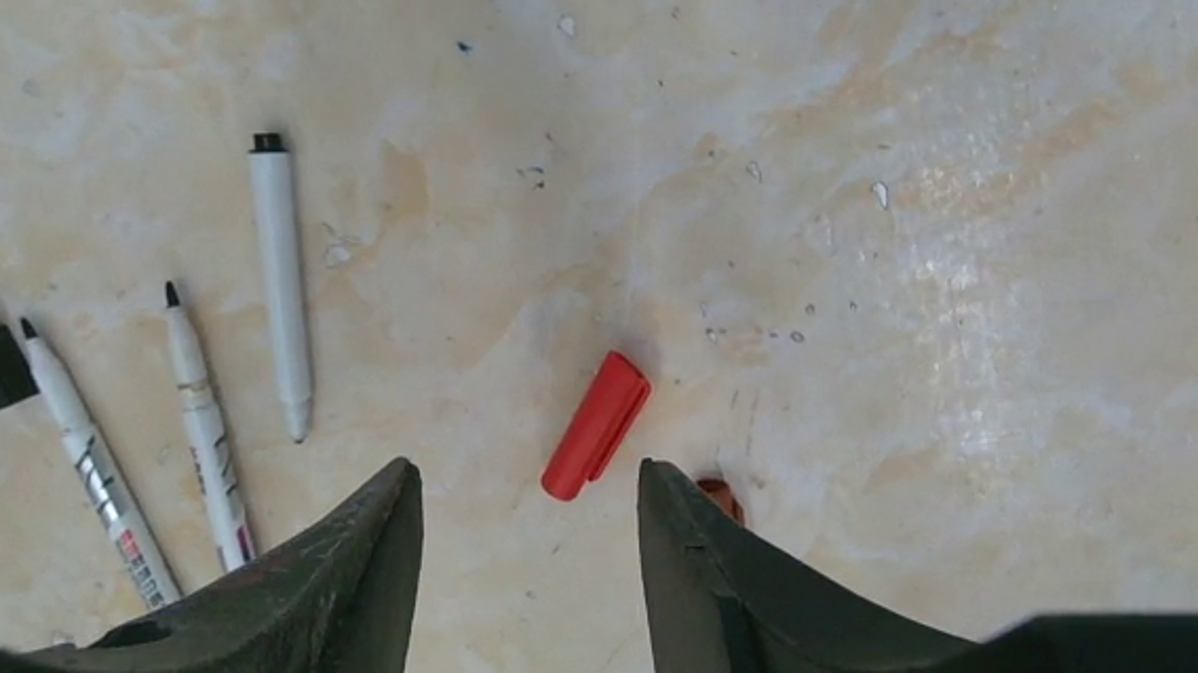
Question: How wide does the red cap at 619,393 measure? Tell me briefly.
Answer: 1.4 cm, roughly.

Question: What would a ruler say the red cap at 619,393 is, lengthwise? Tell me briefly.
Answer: I'd put the red cap at 619,393 at 4.1 cm.

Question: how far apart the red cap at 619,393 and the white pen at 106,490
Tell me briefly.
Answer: Close to 15.7 cm.

